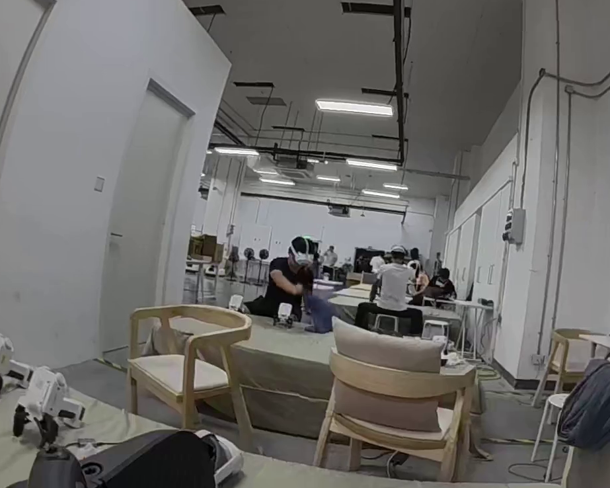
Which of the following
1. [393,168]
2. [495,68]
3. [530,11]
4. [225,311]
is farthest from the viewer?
[393,168]

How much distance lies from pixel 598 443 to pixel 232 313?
1677mm

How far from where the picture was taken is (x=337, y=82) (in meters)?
8.48

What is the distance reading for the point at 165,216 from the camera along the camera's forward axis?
3.69 m

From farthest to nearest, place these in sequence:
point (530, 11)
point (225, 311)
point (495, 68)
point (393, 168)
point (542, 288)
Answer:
point (393, 168), point (495, 68), point (530, 11), point (542, 288), point (225, 311)

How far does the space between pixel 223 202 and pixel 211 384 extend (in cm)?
724.0

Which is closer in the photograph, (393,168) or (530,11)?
(530,11)

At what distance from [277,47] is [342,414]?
773.2cm

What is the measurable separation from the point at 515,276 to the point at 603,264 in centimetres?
102.8

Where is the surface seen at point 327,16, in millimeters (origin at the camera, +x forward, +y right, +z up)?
(6049, 157, 4054)

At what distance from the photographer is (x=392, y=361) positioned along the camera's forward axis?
118.5cm

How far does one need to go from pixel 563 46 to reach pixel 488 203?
9.415ft

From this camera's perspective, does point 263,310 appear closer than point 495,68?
Yes

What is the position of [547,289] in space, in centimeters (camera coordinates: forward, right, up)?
(305.0, 229.0, -45.2)

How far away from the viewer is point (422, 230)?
7584mm

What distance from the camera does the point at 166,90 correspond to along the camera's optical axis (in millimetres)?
3187

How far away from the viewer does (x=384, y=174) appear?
7.79 m

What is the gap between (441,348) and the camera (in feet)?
3.72

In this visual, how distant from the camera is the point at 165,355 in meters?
1.96

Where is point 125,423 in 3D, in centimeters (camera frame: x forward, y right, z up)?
(102.4, -58.7, -52.7)

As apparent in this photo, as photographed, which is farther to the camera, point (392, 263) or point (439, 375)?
point (392, 263)

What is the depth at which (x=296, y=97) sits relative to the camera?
9356 mm

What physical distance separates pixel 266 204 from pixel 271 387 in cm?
659.9
